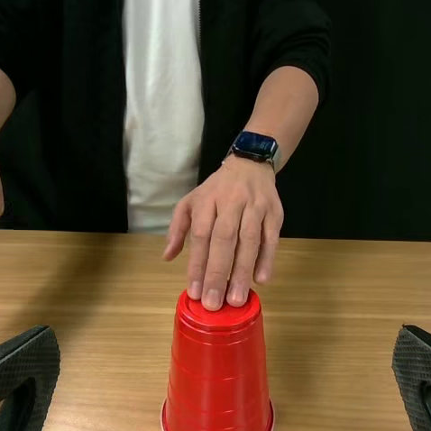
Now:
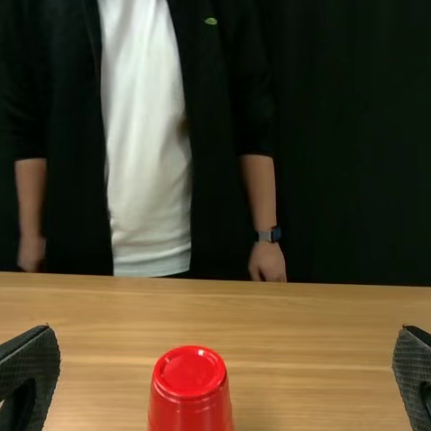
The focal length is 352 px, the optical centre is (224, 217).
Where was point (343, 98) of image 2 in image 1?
[353, 47]
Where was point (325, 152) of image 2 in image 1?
[333, 107]
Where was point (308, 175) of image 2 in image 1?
[314, 131]
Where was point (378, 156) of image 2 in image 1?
[388, 111]
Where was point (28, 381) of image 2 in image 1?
on the gripper
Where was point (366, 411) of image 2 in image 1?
[382, 357]
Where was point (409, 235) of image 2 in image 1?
[419, 197]
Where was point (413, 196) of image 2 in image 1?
[424, 154]
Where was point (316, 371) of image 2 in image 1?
[326, 319]
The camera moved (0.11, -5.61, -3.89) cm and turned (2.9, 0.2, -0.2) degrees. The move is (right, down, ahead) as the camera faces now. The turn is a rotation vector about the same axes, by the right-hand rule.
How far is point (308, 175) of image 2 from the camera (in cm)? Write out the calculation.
In image 1: (314, 131)
Lens distortion: small
With the camera's turn undone = (314, 131) rotated by (-2.9, -0.2, 0.2) degrees = (312, 150)
Shift in y = 150 - 175 = -25 px
Pixels from centre = 150 - 217 = -67 px
Depth = (focal length * move down - pixels from centre * move ahead) / shift = (352 * (-5.61) - (-67) * (-3.89)) / (-25) = (-1974.72 - 260.63) / (-25) = -2235.35 / (-25) = 89.4 cm
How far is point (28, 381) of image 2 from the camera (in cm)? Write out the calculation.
In image 1: it moves with the camera, so can't triangulate
Estimated depth ≈ 8.2 cm
